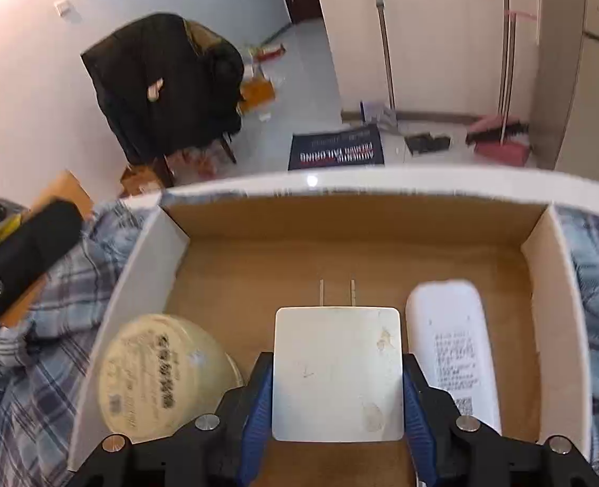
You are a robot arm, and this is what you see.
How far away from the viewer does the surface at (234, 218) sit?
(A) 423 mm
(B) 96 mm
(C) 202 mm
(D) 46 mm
C
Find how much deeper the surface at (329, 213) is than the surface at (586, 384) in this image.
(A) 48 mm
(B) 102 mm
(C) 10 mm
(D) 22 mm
B
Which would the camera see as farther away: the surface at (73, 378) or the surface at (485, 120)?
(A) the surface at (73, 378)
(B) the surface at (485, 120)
B
